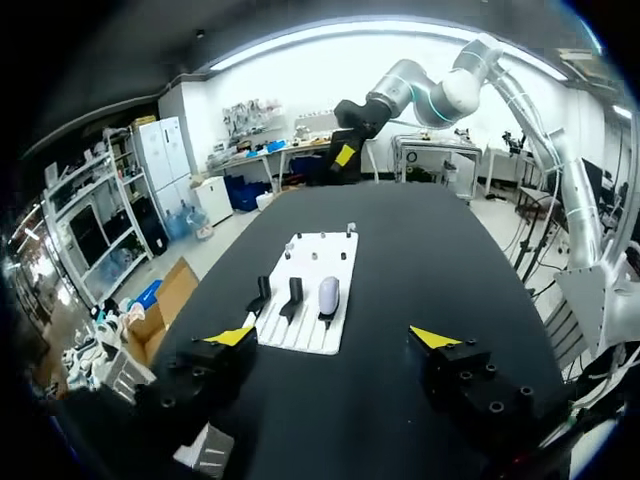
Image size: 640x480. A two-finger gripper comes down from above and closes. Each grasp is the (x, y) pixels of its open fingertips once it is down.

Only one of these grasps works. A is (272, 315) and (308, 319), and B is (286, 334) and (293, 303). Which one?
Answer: A

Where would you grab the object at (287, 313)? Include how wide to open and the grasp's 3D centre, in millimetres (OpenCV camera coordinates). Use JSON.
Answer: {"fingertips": [[282, 302], [311, 304]], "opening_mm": 51, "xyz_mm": [-61, 83, 326]}

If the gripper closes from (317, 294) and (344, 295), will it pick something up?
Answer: Yes

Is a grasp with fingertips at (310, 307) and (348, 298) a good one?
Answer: Yes

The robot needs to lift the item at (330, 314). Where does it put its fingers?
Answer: [[314, 302], [345, 304]]

